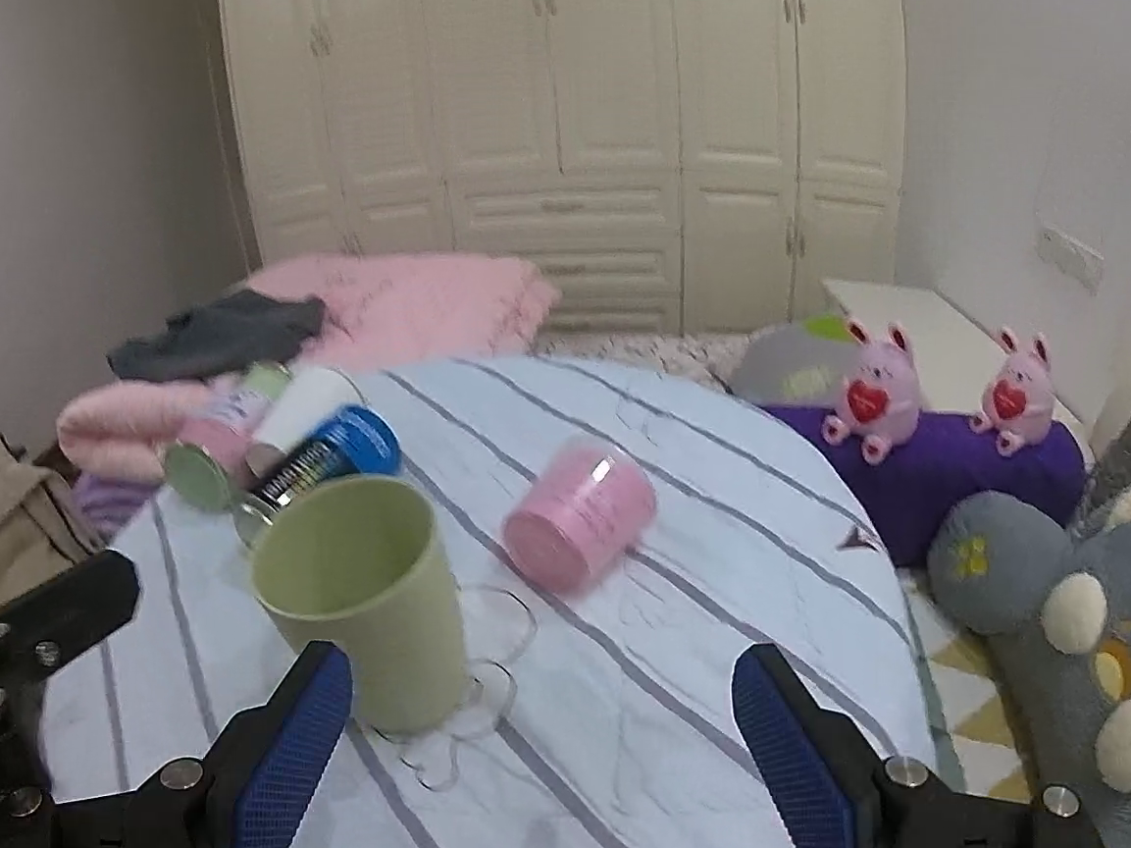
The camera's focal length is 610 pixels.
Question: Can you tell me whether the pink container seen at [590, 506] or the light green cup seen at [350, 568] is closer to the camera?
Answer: Comparing the pink container seen at [590, 506] and the light green cup seen at [350, 568], the smaller distance from the camera belongs to the light green cup.

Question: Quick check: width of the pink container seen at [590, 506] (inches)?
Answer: The real width of the pink container seen at [590, 506] is roughly 2.3 inches.

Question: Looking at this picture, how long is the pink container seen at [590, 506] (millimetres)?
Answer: The length of the pink container seen at [590, 506] is about 86 millimetres.

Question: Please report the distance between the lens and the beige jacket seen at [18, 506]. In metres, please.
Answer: The camera sees the beige jacket seen at [18, 506] at a depth of 0.676 metres.

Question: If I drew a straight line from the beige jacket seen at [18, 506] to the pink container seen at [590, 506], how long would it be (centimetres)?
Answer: distance from the beige jacket seen at [18, 506] to the pink container seen at [590, 506] is roughly 90.5 centimetres

